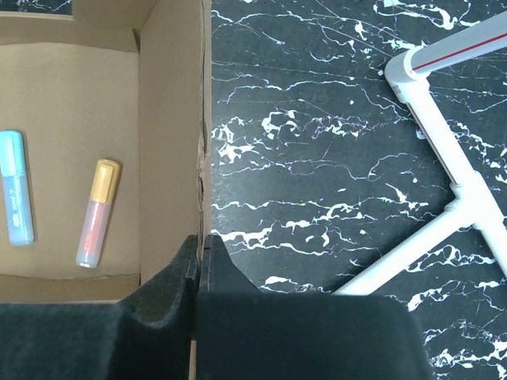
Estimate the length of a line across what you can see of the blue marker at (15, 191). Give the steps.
True size ≈ 11.7 cm
Endpoints: (8, 130), (22, 244)
Size in the image = sqrt((22 - 8)^2 + (244 - 130)^2) = 115 px
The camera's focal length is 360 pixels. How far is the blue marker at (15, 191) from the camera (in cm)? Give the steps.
Distance = focal length * true size / size in the image = 360 * 11.7 / 115 = 36.6 cm
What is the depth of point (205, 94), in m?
0.15
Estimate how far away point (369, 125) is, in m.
0.42
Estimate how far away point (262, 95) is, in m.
0.40
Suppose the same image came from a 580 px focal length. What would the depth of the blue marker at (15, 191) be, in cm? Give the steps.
Distance = focal length * true size / size in the image = 580 * 11.7 / 115 = 59.0 cm
